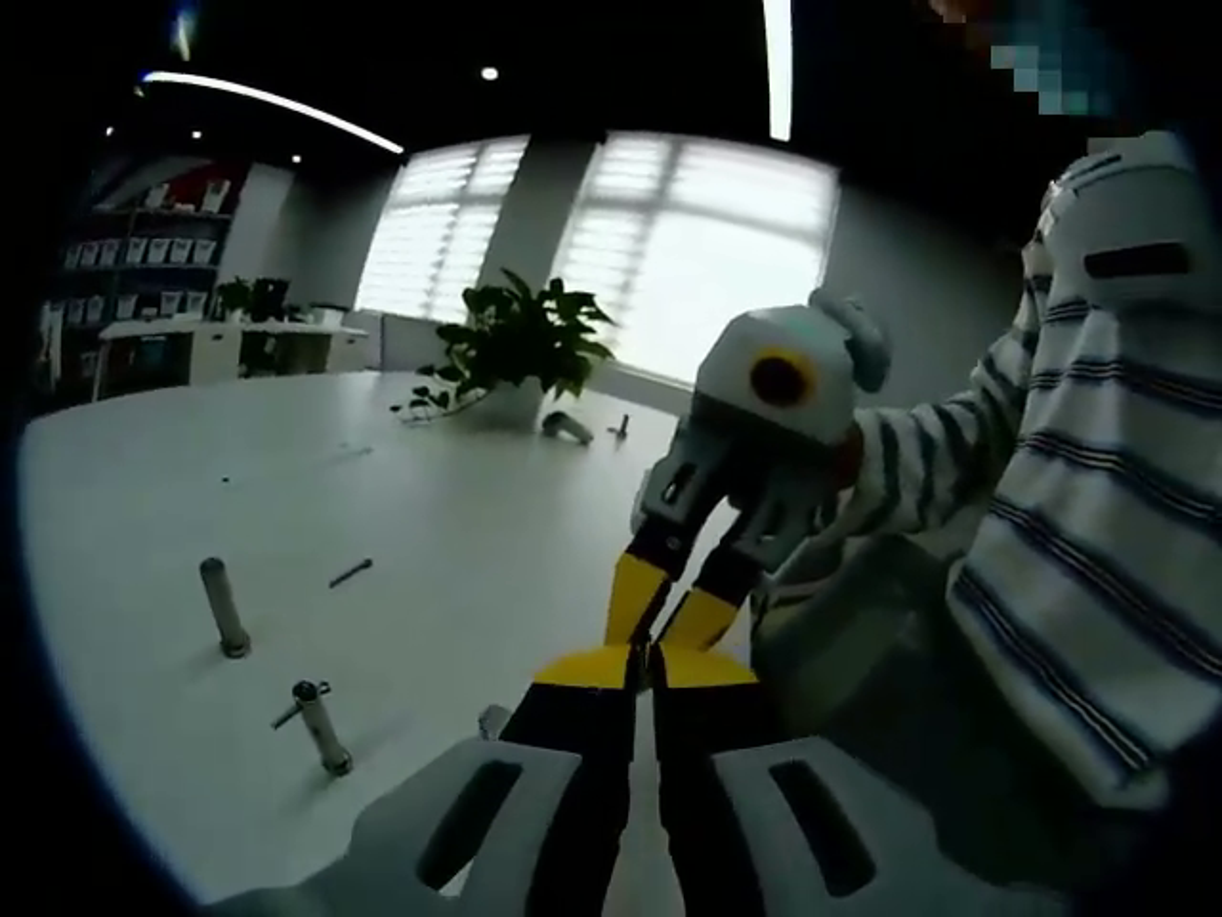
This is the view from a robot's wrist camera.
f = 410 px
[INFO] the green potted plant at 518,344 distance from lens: 85cm.
